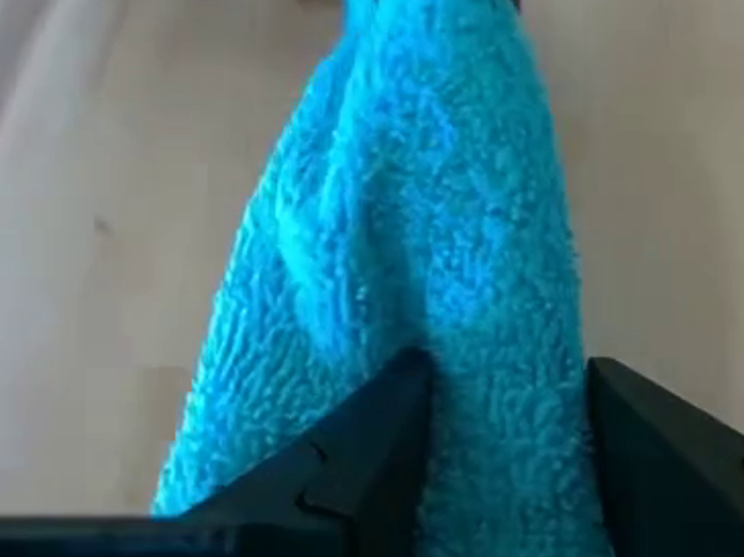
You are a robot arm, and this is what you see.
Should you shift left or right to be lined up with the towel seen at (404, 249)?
left
